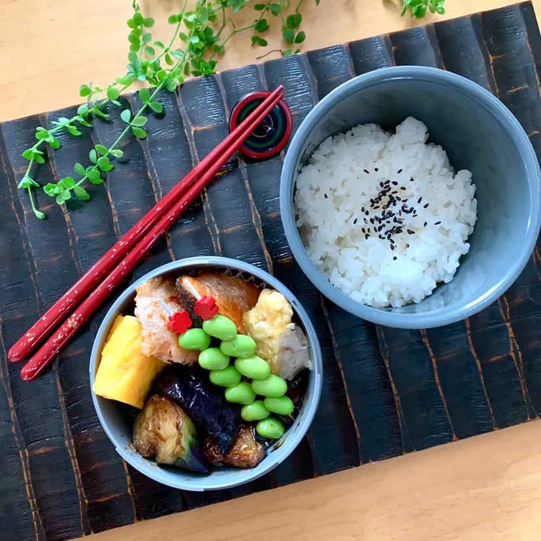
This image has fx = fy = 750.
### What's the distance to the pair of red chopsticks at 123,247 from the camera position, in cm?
42cm.

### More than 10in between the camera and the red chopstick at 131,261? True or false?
True.

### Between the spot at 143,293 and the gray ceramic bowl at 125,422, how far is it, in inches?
3in.

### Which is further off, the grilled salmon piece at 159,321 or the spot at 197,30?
The spot at 197,30.

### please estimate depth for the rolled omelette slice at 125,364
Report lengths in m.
0.39m.

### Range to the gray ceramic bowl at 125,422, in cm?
42cm.

